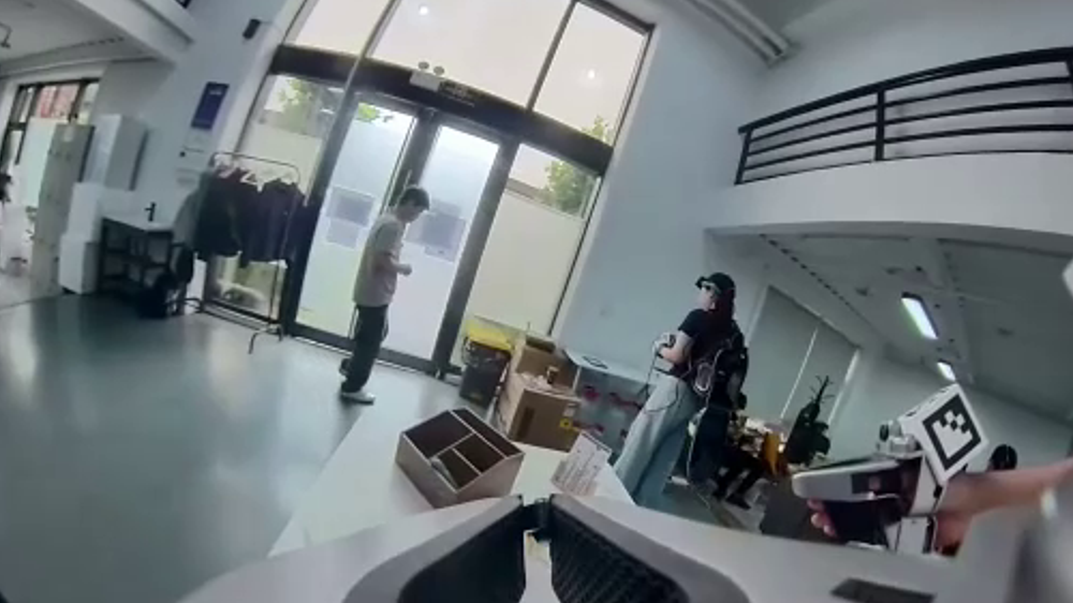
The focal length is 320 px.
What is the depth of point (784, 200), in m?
2.181
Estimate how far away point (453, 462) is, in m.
0.585
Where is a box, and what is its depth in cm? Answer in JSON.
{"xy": [460, 453], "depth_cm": 62.3}
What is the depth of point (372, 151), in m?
2.595
